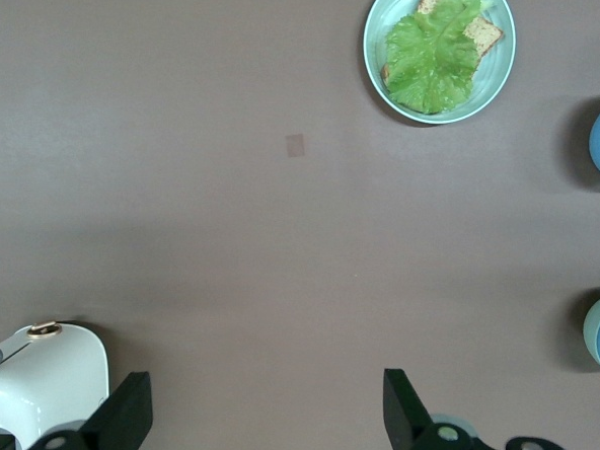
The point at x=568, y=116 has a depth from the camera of 22 in.
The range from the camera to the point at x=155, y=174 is 21 in.
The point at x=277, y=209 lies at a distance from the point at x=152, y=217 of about 7 in.
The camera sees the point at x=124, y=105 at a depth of 20 in.
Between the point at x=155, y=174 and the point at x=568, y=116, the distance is 23 in.
